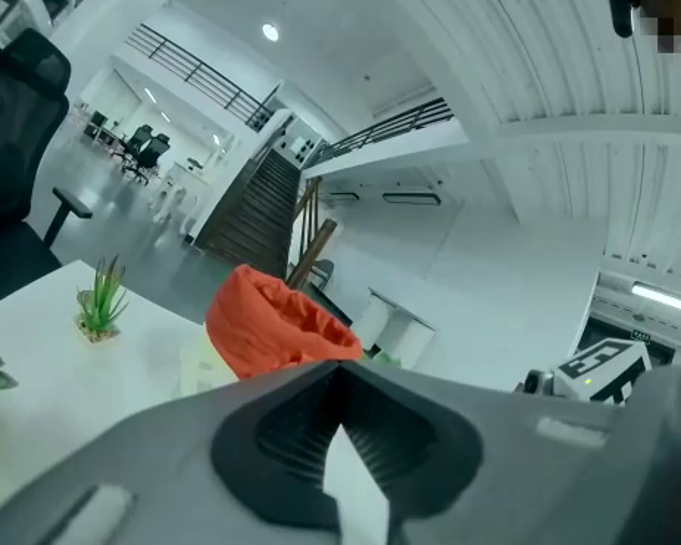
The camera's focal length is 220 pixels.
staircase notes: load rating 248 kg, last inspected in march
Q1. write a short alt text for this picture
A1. a tilted wide-angle view from a gripper over a white table in a bright, two-level office with a staircase.

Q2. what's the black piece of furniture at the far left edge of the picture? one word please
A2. chair

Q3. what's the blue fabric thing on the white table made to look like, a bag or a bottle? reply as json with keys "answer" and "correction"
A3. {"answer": "more like a bag", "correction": "the fabric thing is orange-red, not blue"}

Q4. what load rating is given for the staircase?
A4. 248 kg

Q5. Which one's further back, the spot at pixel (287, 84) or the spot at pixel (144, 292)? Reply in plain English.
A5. That's the spot at pixel (287, 84).

